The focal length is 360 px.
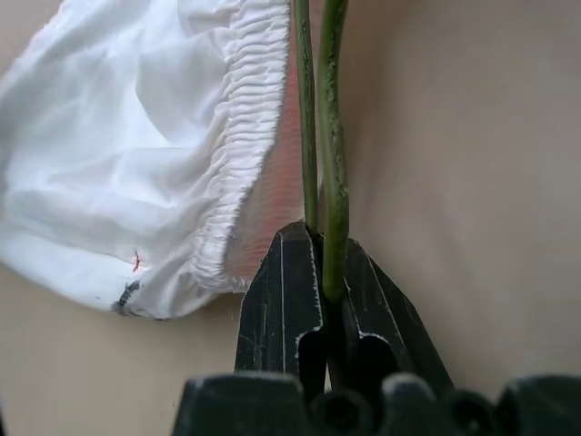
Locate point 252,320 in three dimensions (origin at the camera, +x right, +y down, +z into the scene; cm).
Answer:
(-0.7, 1.7, 6.2)

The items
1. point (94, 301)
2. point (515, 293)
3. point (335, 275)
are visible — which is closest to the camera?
point (335, 275)

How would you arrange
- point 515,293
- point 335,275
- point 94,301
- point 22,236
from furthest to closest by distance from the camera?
point 22,236 > point 94,301 > point 515,293 > point 335,275

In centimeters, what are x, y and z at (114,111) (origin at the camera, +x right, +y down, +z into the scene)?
(-9.1, -5.5, 18.4)

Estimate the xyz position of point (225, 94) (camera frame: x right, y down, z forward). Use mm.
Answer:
(-21, -40, 116)

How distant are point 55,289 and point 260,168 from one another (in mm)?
119

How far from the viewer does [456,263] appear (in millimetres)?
111

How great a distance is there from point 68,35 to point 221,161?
0.184m

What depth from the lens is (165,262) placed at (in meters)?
0.121

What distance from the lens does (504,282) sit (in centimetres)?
10.5

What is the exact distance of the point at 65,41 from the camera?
22.1cm

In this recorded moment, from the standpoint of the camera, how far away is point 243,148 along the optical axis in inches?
4.32

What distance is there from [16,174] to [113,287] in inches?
5.09

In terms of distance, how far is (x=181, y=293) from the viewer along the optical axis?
0.118 m

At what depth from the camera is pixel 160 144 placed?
154mm

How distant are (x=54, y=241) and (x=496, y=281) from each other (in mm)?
189

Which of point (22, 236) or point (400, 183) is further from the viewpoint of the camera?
point (22, 236)

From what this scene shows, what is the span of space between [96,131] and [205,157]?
103 mm

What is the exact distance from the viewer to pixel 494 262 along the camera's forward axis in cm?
10.8

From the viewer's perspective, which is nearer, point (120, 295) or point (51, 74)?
point (120, 295)

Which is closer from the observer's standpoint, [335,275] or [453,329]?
[335,275]

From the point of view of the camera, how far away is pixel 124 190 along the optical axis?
0.153 meters

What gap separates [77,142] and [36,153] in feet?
0.115
